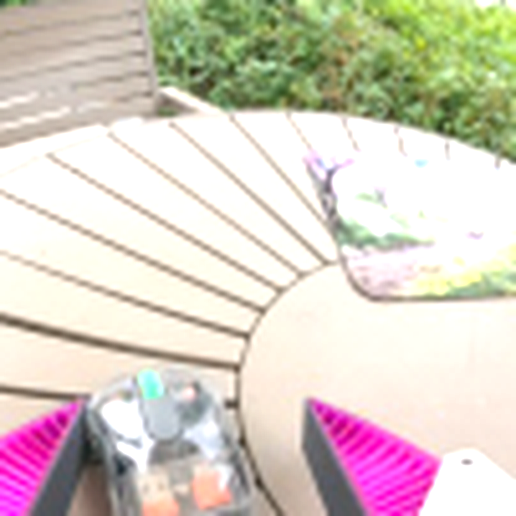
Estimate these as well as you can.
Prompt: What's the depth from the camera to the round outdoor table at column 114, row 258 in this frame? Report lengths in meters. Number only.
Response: 0.302

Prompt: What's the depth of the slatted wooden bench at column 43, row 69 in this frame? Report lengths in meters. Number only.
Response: 0.781

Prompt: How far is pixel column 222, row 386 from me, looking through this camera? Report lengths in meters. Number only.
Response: 0.233

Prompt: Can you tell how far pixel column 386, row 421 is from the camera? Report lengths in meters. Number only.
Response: 0.226

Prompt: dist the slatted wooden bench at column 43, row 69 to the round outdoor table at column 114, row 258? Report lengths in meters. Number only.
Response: 0.700

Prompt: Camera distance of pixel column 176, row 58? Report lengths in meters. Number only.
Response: 2.203

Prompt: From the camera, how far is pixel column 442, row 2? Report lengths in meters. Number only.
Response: 2.316

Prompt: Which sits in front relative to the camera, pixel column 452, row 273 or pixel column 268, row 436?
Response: pixel column 268, row 436

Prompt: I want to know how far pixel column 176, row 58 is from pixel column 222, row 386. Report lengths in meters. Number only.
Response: 2.309

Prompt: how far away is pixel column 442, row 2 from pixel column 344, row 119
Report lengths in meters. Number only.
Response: 2.499

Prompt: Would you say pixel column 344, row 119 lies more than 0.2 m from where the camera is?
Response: yes

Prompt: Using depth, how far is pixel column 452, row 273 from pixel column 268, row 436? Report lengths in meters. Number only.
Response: 0.202

